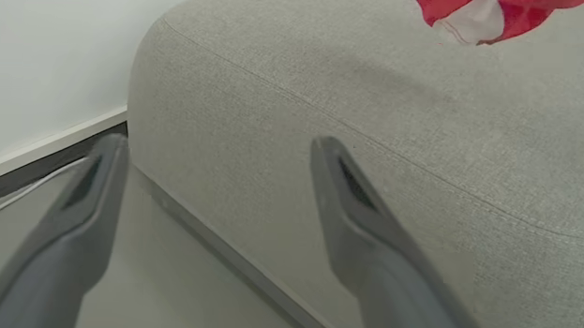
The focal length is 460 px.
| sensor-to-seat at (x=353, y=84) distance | 0.429m |
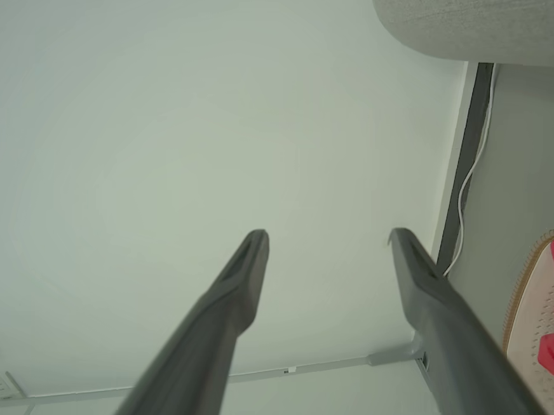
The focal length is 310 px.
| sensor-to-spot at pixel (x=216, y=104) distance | 0.590m |
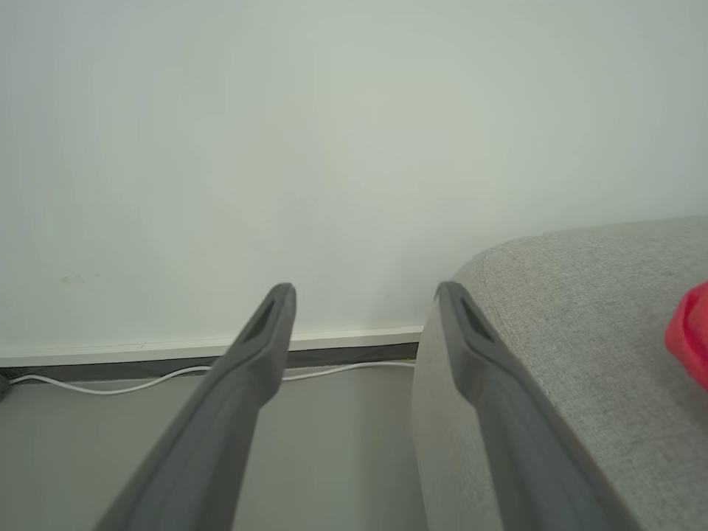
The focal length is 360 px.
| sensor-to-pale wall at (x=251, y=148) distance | 0.371m |
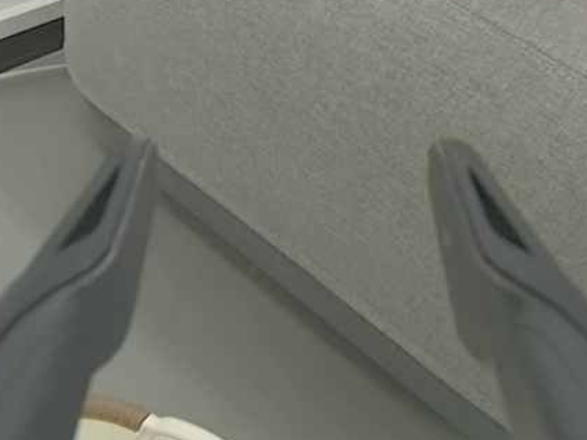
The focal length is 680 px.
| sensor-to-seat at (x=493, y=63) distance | 0.331m |
